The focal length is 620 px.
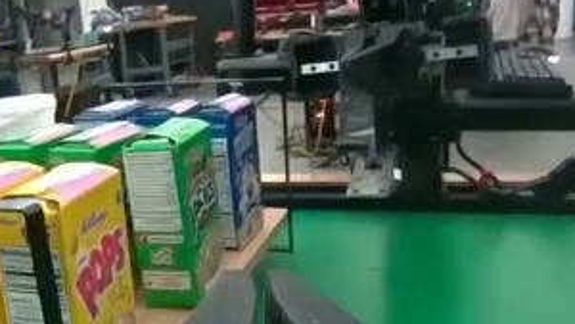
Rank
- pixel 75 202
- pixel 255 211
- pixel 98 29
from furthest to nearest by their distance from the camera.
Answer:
pixel 98 29
pixel 255 211
pixel 75 202

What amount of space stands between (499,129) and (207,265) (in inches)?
32.06

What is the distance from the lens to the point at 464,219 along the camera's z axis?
722mm

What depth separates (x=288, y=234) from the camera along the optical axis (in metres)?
0.66

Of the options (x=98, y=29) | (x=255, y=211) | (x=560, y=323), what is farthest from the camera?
(x=98, y=29)

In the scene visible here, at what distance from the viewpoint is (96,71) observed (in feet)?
16.17

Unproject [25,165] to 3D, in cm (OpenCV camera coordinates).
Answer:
(-15.8, 0.2, 35.9)

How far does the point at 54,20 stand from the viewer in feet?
15.54

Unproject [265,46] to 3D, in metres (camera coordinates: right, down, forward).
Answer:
(-0.051, -0.242, 1.330)

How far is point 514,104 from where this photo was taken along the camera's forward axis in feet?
3.65

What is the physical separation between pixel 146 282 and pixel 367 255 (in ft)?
0.89

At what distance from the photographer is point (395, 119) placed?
0.74 m

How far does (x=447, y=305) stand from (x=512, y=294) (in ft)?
0.20

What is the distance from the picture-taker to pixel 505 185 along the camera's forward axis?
2.625ft

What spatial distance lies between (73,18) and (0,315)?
4949 mm

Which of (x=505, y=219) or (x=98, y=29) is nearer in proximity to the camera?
(x=505, y=219)

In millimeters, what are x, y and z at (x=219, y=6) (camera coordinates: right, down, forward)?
(-571, -1267, 5104)

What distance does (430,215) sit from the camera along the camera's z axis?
0.74 metres

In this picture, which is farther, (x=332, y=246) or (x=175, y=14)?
(x=175, y=14)

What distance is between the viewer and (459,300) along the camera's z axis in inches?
21.15

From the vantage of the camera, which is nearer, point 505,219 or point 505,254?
point 505,254

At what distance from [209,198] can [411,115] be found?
1.116 ft

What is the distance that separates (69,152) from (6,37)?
4108 millimetres
